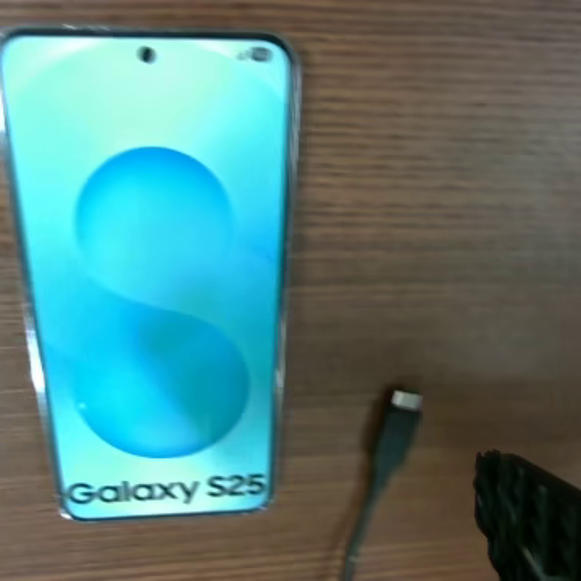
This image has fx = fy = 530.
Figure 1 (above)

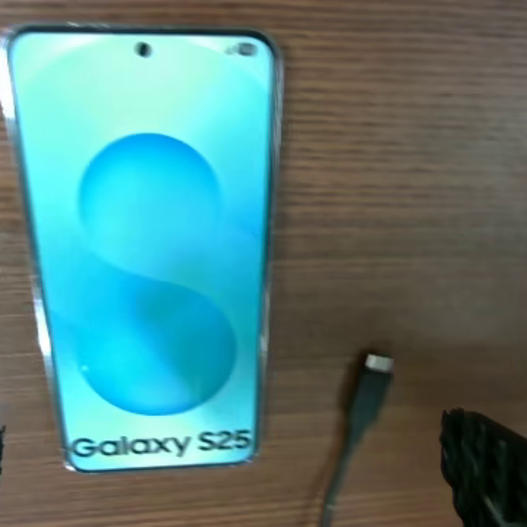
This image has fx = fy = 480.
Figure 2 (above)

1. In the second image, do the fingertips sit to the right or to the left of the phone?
right
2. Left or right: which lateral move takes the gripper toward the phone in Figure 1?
left
